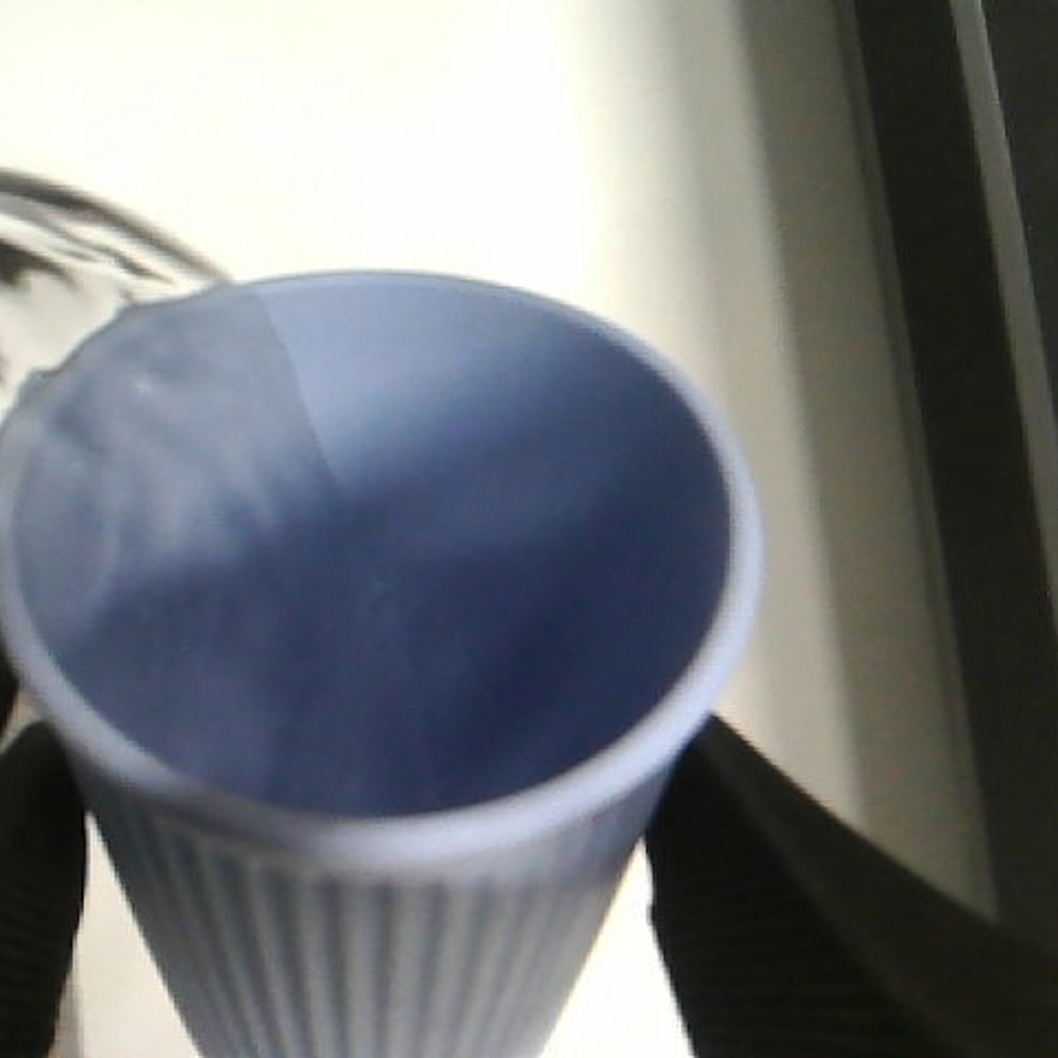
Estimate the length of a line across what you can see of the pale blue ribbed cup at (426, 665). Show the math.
Physical size: about 6.6 cm
Opposite edges: (16, 665), (730, 665)
Size in pixels = 730 - 16 = 714 px
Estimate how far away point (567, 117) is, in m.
0.356
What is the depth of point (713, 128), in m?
0.340
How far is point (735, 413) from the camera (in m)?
0.343
